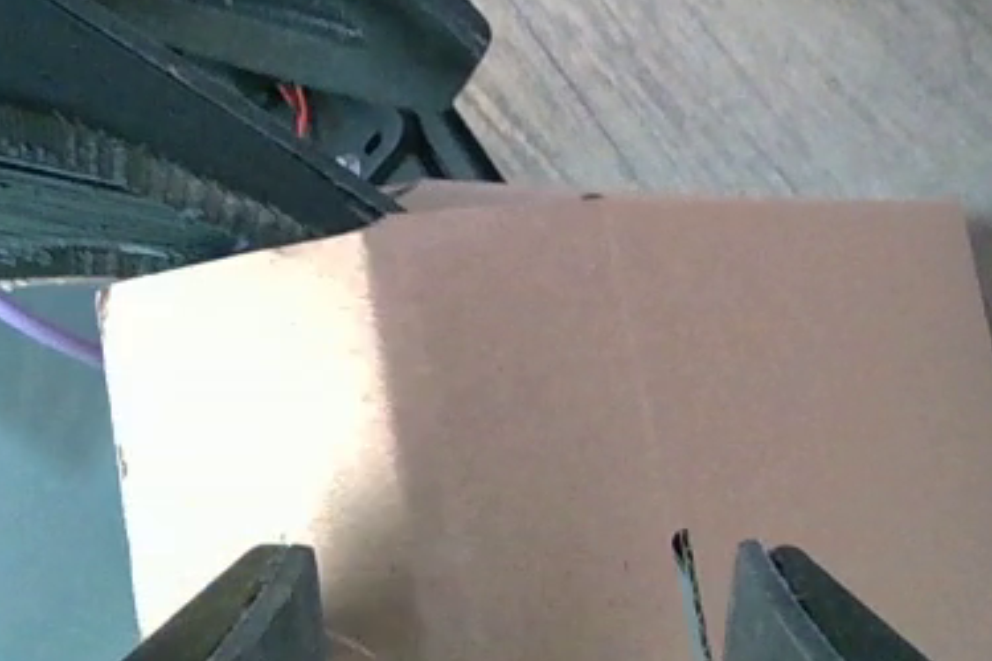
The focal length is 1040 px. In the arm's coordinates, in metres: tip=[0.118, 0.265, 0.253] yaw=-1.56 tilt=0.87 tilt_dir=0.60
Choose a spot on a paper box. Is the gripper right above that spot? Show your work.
Paper box: at (488, 392)
Going straight down, the gripper lands at: (619, 590)
Offset right in the image ≈ -0.006 m
Offset up in the image ≈ 0.020 m
Image right, in the arm's axes = (cos(yaw), sin(yaw)) = (cos(-1.56), sin(-1.56)) = (0.011, -1.000)
Image up, in the arm's axes = (-sin(yaw), cos(yaw)) = (1.000, 0.011)
Move = offset right · image right + offset up · image up = -0.006 · (0.011, -1.000) + 0.020 · (1.000, 0.011) = (0.020, 0.006) m
New position = tip + move = (0.118, 0.265) + (0.020, 0.006) = (0.138, 0.271) m
Length of the move = √(0.020² + 0.006²) = 0.021 m
Lined up (within 0.02 m)? 0.021 ≥ 0.02, so no
